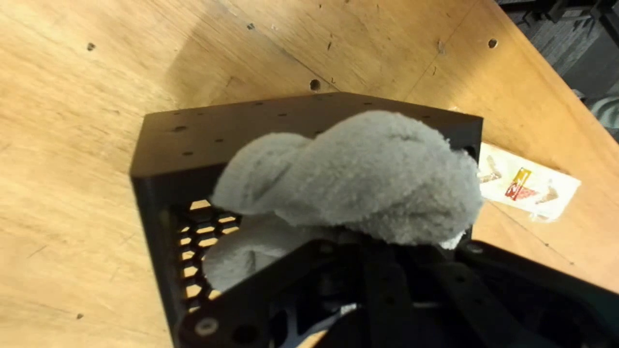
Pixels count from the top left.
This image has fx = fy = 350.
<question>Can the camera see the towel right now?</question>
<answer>yes</answer>
